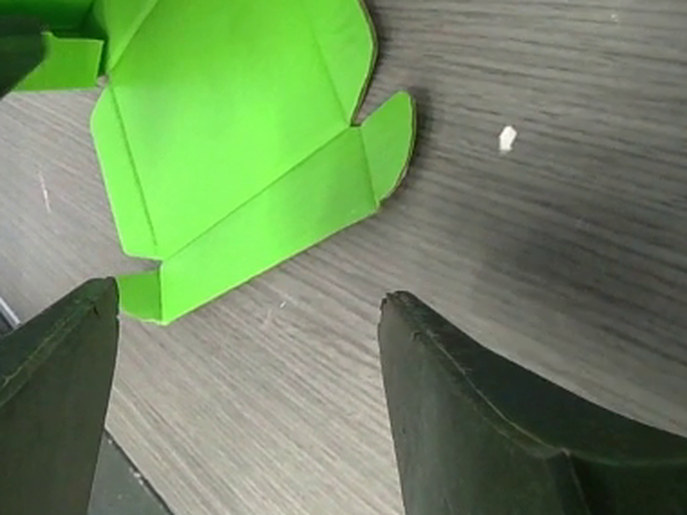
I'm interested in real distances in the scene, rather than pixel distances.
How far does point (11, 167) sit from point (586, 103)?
0.350 meters

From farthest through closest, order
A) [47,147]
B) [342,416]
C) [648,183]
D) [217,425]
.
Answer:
[47,147]
[217,425]
[342,416]
[648,183]

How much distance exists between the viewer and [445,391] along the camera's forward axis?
0.333 feet

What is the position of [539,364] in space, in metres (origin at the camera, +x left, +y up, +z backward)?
(-0.039, -0.021, -0.150)

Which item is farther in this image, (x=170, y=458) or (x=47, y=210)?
(x=47, y=210)

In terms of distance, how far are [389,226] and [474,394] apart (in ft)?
0.282

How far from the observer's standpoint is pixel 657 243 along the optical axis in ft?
0.419

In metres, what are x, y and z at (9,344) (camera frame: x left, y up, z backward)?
(0.050, -0.013, -0.101)

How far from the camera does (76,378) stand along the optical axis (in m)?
0.112

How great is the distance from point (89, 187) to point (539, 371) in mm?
228

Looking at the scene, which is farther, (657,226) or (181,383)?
(181,383)

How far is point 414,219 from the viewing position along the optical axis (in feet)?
0.548

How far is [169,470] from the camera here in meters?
0.293

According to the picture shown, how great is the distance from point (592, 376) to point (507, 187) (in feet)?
0.131

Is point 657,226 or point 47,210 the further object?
point 47,210

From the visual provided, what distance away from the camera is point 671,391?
131 millimetres

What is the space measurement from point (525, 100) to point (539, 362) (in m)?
0.053

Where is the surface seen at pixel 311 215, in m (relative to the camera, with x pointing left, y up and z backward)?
(0.009, 0.011, -0.192)

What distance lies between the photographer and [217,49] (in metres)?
0.209

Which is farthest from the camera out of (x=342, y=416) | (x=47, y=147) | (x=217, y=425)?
(x=47, y=147)

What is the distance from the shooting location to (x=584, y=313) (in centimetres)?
14.0

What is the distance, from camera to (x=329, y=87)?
0.178 metres

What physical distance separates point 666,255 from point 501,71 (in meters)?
0.046
